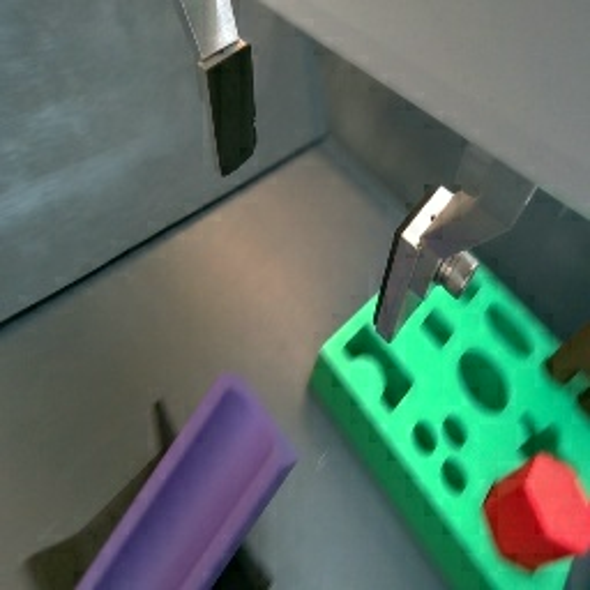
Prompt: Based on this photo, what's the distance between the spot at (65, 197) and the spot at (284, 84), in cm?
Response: ~32.5 centimeters

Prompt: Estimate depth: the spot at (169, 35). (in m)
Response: ~0.428 meters

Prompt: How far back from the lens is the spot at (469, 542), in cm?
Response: ~27.6 centimeters

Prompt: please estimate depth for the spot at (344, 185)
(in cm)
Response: ~54.2 centimeters

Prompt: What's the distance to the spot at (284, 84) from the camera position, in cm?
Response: ~53.6 centimeters

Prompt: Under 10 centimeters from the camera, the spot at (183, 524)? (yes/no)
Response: No

